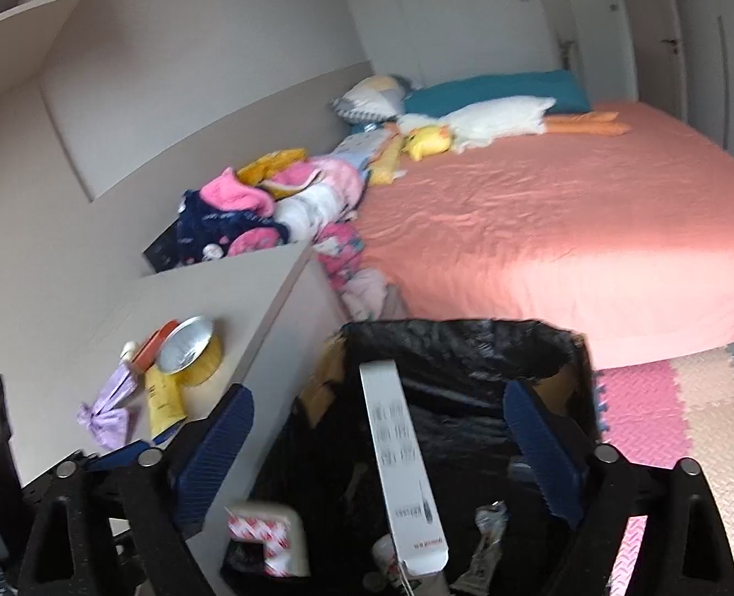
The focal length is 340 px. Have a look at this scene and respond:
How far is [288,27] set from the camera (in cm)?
124.5

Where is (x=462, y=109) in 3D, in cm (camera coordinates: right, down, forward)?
(44.1, -88.2, 136.3)

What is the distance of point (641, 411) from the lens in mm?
715

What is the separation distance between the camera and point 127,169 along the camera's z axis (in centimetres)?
61.8

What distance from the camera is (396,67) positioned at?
2309 mm

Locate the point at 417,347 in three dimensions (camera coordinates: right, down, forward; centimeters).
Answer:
(6.3, 6.2, 42.0)

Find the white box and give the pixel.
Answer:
[400,480]

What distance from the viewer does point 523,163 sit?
1.076 metres

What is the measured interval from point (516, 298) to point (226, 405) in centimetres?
79.0

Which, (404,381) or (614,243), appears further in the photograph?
(614,243)

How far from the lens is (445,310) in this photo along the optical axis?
2.763ft

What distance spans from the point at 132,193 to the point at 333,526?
0.801 metres

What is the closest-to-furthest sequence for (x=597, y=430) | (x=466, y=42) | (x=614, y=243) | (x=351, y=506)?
(x=597, y=430), (x=351, y=506), (x=614, y=243), (x=466, y=42)

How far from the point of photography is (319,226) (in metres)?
0.879

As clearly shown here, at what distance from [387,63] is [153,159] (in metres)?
2.357

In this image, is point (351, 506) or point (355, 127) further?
point (355, 127)

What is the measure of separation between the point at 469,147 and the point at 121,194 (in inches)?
51.01

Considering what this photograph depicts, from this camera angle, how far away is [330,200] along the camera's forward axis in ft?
3.088
